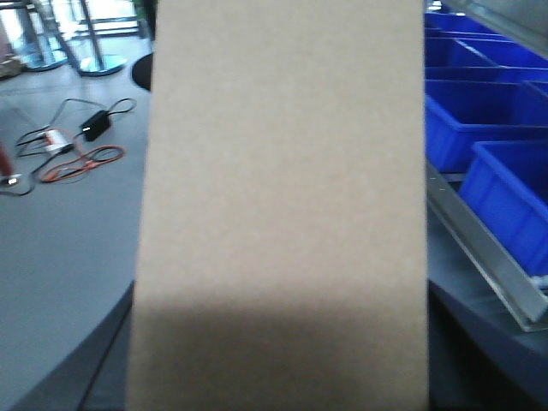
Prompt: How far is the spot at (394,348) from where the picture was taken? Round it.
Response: 8 centimeters or so.

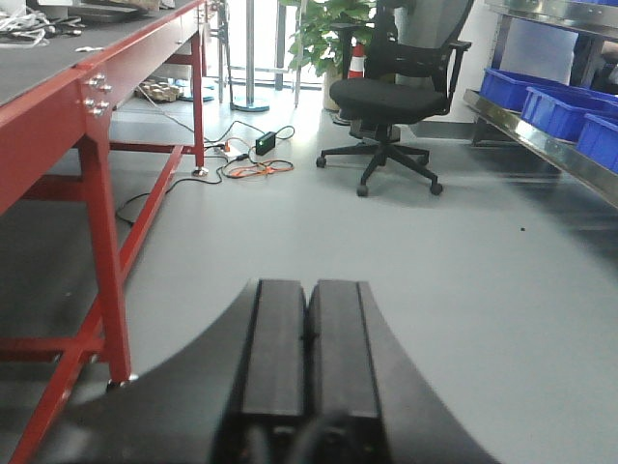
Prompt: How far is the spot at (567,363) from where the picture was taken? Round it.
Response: 150 centimeters or so.

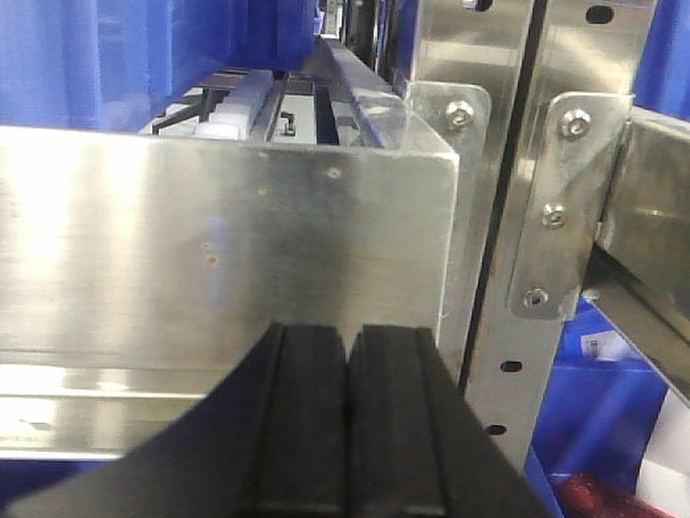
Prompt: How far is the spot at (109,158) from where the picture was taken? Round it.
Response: 17 centimeters or so.

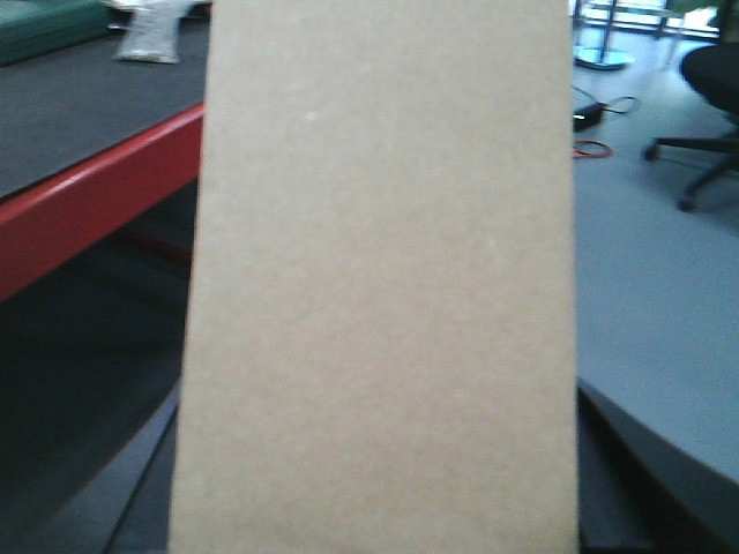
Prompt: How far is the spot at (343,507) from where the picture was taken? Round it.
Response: 8 centimeters or so.

